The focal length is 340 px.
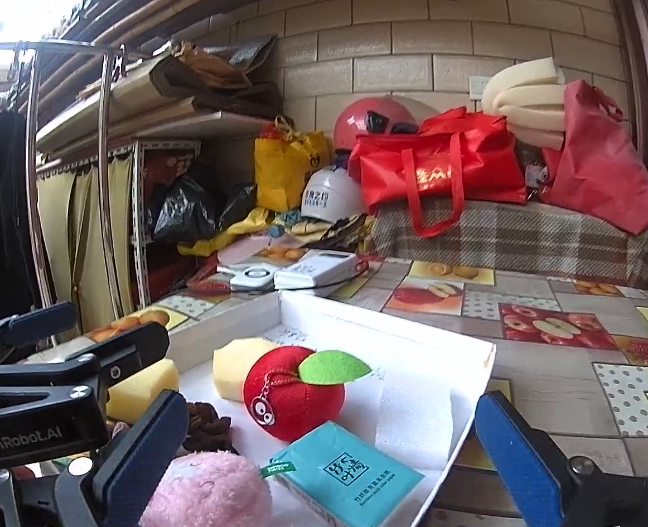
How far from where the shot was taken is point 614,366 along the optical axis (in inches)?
10.39

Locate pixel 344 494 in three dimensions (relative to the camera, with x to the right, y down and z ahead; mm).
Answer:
(10, 113, 141)

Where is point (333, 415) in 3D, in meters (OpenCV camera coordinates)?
(0.006, 0.099, 0.211)

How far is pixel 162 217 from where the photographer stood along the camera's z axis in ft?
3.388

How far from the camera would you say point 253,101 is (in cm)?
106.9

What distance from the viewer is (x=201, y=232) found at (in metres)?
1.037

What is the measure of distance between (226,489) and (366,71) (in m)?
1.218

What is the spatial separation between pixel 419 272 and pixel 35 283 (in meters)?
1.080

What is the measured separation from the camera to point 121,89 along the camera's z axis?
72.4 cm

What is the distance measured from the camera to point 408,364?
30.0 cm

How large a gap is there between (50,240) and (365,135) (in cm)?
152.8

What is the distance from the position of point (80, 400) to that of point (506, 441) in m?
0.124

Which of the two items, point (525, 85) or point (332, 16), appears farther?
point (332, 16)

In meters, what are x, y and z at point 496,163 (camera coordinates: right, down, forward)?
(0.372, -0.226, 0.664)

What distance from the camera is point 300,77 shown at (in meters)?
1.149

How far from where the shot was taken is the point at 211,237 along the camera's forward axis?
1049 millimetres

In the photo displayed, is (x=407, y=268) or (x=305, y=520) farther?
(x=407, y=268)

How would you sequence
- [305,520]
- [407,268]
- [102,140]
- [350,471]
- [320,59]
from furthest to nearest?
[320,59] > [102,140] > [407,268] > [350,471] > [305,520]

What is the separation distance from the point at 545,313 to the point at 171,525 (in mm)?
493

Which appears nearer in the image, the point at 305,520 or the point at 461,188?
the point at 305,520

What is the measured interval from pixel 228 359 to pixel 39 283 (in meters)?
0.738

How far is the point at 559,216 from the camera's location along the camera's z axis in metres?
0.612

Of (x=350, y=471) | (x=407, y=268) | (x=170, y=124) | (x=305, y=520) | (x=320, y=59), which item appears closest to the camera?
(x=305, y=520)
